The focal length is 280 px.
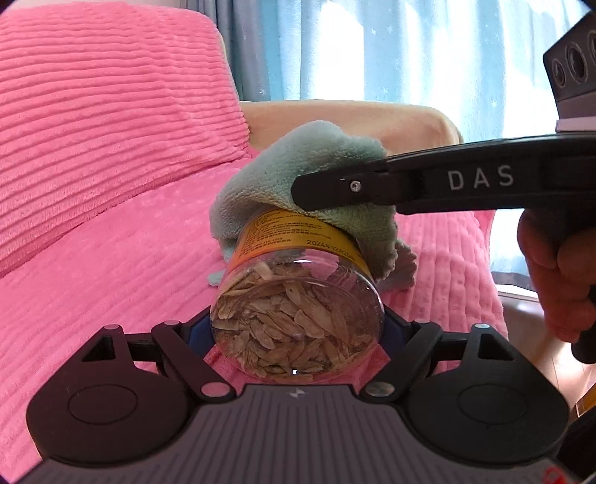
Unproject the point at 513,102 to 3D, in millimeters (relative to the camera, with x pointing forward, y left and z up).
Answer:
(522, -566, 388)

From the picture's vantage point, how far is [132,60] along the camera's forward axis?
1.164ft

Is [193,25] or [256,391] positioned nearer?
[256,391]

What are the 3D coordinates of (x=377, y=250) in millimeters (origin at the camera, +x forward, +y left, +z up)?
(156, -43, -1)

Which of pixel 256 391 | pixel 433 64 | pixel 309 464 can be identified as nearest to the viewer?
pixel 309 464

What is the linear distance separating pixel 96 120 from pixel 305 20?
63.0 cm

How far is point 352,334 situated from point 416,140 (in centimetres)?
57.7

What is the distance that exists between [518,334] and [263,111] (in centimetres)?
111.1

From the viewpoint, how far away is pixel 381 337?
11.4 cm

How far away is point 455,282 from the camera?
0.241 metres

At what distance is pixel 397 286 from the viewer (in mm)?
226

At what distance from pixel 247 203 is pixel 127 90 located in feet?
1.323

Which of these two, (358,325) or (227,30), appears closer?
(358,325)

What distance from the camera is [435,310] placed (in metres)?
0.208

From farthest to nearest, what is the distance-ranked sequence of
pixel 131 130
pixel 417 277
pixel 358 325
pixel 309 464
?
pixel 131 130 > pixel 417 277 > pixel 358 325 > pixel 309 464

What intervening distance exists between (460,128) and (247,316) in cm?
77.8

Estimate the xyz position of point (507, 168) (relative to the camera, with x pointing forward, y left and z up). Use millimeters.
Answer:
(71, -66, 26)

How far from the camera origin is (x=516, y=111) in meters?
0.530

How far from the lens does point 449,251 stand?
0.942 feet

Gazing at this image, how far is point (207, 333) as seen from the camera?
0.115 m

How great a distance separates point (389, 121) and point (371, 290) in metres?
0.568

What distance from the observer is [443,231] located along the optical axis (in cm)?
33.2

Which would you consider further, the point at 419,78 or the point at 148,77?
the point at 419,78
